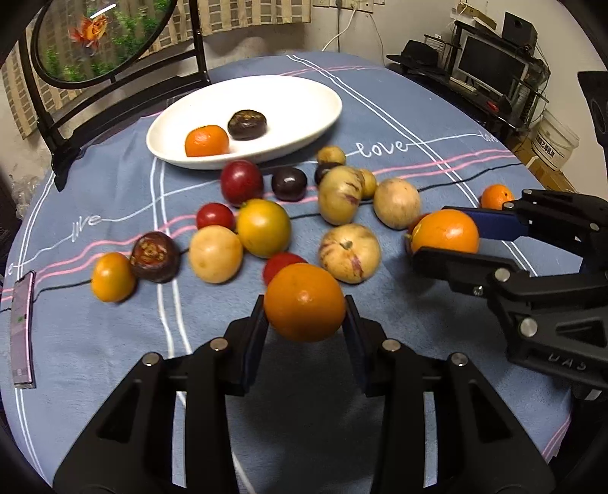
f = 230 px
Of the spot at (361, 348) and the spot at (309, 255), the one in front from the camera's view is the spot at (361, 348).
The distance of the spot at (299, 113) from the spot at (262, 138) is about 3.0 inches.
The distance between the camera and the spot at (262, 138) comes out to 9.8 inches.
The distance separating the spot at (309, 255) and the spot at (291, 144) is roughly 4.0 inches.
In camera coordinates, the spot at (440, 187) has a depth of 8.4 inches.
